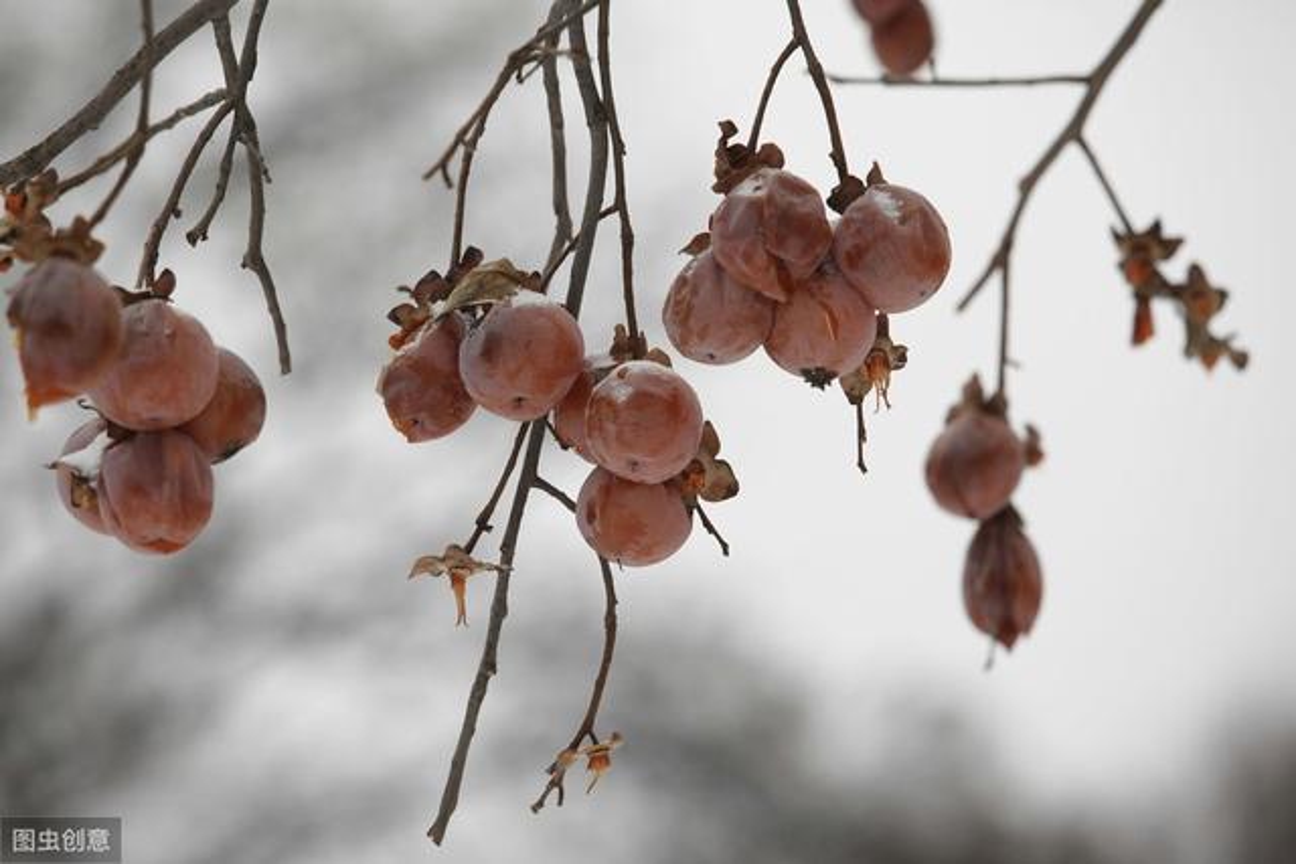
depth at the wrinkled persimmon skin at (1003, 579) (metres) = 0.727
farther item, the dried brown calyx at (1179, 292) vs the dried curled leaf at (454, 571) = dried curled leaf
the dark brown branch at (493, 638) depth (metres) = 0.929
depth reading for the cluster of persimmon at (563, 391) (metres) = 0.924
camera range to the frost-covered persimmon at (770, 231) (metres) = 0.881
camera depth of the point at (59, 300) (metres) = 0.799
